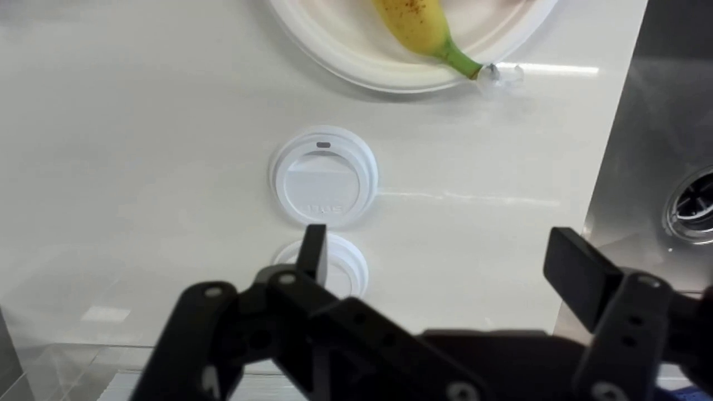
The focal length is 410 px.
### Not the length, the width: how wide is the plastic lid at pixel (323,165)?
roughly 3.5 inches

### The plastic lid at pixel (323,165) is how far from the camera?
Roughly 13.1 inches from the viewpoint.

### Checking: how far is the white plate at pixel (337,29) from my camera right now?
Roughly 11.6 inches.

